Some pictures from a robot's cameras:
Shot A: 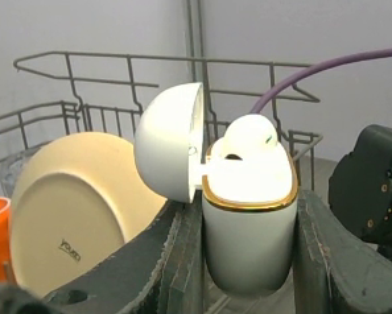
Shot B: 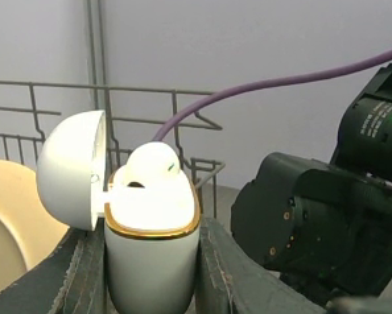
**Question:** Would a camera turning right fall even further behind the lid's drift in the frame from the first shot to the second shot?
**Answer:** Yes

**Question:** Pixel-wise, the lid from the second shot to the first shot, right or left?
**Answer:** Right

